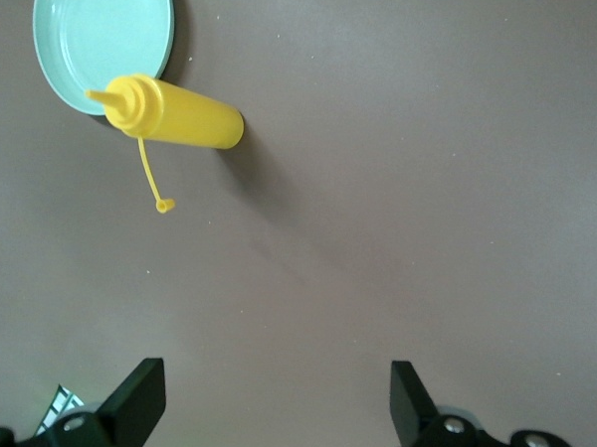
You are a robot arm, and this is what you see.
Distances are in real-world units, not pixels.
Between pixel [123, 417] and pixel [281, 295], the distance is 0.304 meters.
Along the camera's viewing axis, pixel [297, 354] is 0.419 meters out.
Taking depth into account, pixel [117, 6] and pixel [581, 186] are 0.511 meters apart.
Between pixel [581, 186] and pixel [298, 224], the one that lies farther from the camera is pixel [298, 224].
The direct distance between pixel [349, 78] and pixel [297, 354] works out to 0.290 meters.
